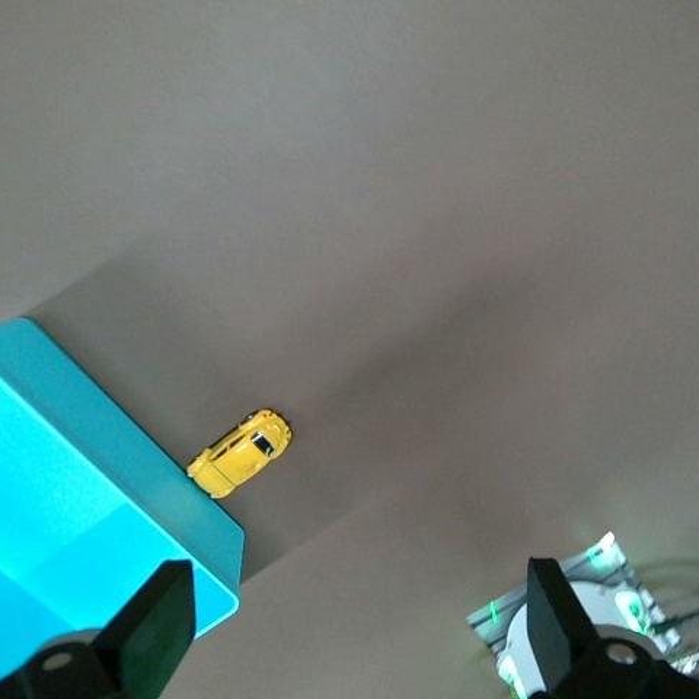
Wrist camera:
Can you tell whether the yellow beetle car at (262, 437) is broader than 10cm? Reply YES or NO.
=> NO.
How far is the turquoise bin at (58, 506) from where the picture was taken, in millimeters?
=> Maybe 562mm.
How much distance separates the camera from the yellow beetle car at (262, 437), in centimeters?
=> The yellow beetle car at (262, 437) sits about 53.0cm away.
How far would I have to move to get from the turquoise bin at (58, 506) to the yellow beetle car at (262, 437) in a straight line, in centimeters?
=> Roughly 22.8cm.
